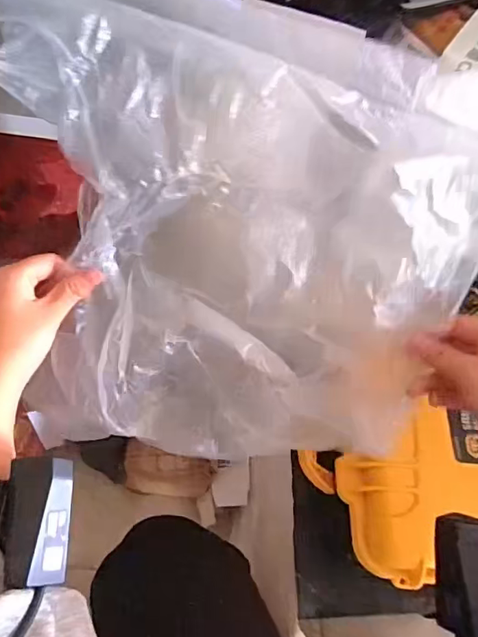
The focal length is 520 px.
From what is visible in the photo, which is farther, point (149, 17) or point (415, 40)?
point (415, 40)

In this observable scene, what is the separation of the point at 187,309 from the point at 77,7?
0.20m

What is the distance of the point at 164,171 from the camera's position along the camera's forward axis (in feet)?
1.07

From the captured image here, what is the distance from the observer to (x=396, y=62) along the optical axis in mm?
367

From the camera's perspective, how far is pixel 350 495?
0.60 m

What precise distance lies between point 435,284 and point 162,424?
22.4 cm

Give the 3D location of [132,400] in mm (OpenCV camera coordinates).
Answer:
(-80, 60, 362)

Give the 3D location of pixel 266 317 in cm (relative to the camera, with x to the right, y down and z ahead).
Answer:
(1.5, 0.1, 39.5)

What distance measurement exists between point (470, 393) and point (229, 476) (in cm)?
35.4

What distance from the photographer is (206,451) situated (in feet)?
1.38

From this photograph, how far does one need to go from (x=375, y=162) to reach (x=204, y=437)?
23.2 centimetres

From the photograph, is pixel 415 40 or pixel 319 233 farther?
pixel 415 40

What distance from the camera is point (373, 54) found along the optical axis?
36.5cm

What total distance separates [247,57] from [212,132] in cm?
4.6

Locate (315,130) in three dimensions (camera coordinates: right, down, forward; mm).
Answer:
(42, -116, 353)

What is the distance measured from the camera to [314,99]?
35.1 centimetres

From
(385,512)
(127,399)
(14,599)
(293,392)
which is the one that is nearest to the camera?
(14,599)

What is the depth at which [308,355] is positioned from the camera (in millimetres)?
399

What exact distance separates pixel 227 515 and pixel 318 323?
1.264 ft

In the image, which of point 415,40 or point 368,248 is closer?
point 368,248

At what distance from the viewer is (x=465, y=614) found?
32.9 cm

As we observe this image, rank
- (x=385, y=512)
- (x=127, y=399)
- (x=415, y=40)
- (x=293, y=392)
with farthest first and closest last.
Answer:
(x=385, y=512)
(x=415, y=40)
(x=293, y=392)
(x=127, y=399)

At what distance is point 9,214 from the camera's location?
2.451 ft
